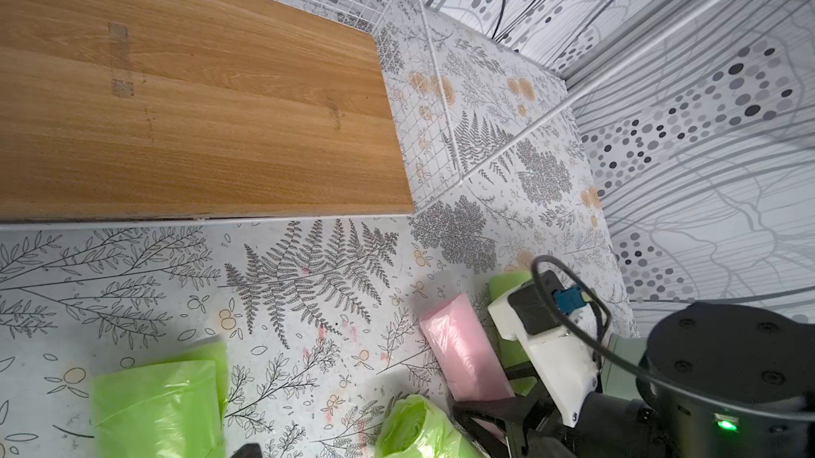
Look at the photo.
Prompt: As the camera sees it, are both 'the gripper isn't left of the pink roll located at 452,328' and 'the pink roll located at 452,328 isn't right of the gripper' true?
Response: no

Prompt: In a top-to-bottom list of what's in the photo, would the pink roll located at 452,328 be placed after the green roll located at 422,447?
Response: no

